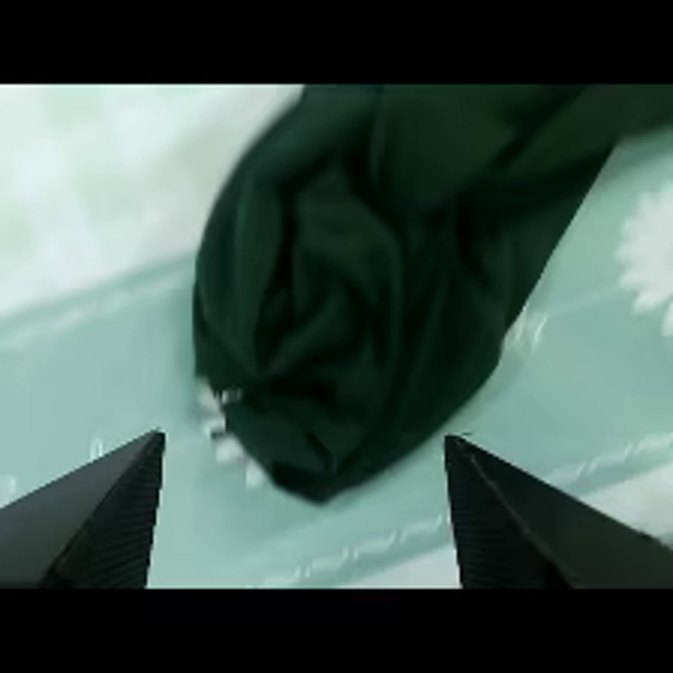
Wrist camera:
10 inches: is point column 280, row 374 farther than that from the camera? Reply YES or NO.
YES
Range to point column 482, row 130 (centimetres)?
47.0
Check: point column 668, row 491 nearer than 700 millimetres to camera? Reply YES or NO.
YES
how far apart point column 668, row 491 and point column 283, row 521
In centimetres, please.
26.3
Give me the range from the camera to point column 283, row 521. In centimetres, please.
48.1
